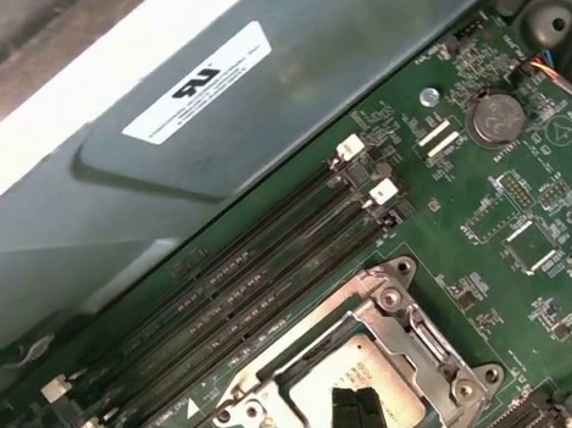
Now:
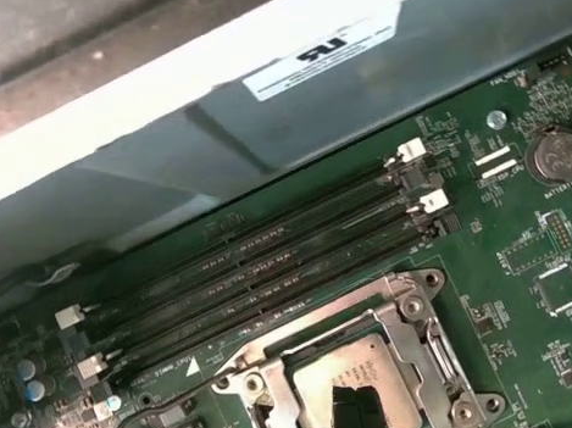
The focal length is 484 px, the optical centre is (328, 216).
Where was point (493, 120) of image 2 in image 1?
[426, 98]
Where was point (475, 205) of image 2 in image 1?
[428, 185]
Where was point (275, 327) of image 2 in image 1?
[262, 350]
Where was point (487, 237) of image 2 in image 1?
[447, 213]
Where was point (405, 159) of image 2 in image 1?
[346, 157]
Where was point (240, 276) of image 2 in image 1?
[217, 308]
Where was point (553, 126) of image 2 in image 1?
[484, 90]
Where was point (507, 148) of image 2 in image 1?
[447, 122]
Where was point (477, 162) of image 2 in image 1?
[420, 143]
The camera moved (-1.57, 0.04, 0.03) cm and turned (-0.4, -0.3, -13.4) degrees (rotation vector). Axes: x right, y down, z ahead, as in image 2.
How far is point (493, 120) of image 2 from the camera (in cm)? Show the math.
Same point in image 1: (426, 98)
Lens distortion: small
Corrected for the turn = (426, 98) rotated by (0.4, 0.3, 13.4) degrees = (454, 121)
Parallax in x = 454 - 493 = -39 px
Pixels from centre = 454 - 328 = 126 px
Depth = (focal length × move right - pixels from centre × move ahead) / parallax = (484 × (-1.57) - 126 × 0.03) / (-39) = (-759.88 - 3.78) / (-39) = -763.66 / (-39) = 19.6 cm
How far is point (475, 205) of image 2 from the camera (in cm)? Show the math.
Same point in image 1: (428, 185)
Lens distortion: small
Corrected for the turn = (428, 185) rotated by (0.4, 0.3, 13.4) degrees = (436, 206)
Parallax in x = 436 - 475 = -39 px
Pixels from centre = 436 - 328 = 108 px
Depth = (focal length × move right - pixels from centre × move ahead) / parallax = (484 × (-1.57) - 108 × 0.03) / (-39) = (-759.88 - 3.24) / (-39) = -763.12 / (-39) = 19.6 cm
